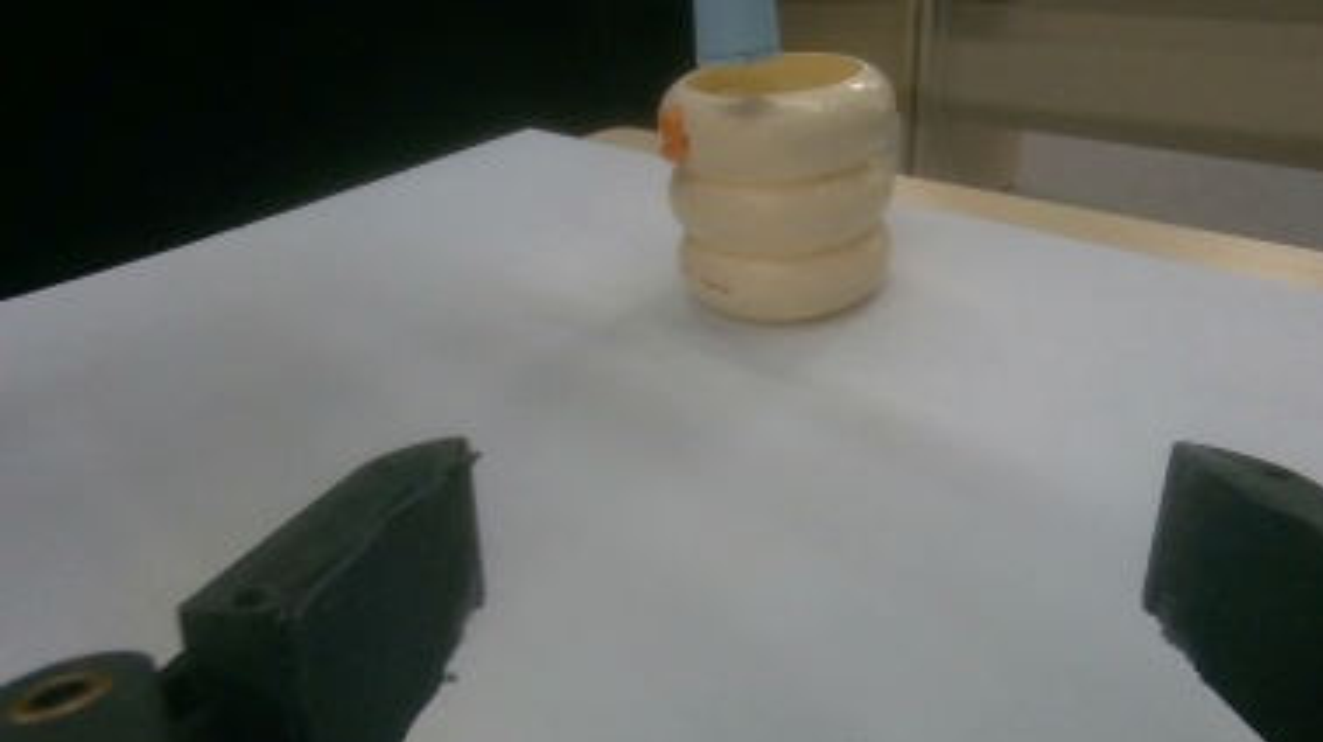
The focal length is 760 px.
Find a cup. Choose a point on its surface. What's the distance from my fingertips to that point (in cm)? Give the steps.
Where the fingertips would meet: pixel (800, 478), depth ≈ 11.2 cm
Cup: pixel (782, 183), depth ≈ 30.8 cm
Forward = object depth − fingertip depth = 30.8 − 11.2 = 19.6 cm
Right of the fingertips ≈ 0.9 cm
Down from the fingertips ≈ -10.5 cm
Straight-line distance = √(forward² + right² + down²) = √(19.6² + 0.9² + (-10.5)²) = 22.3 cm
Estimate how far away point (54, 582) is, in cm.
24.9
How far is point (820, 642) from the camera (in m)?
0.208
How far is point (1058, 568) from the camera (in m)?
0.223
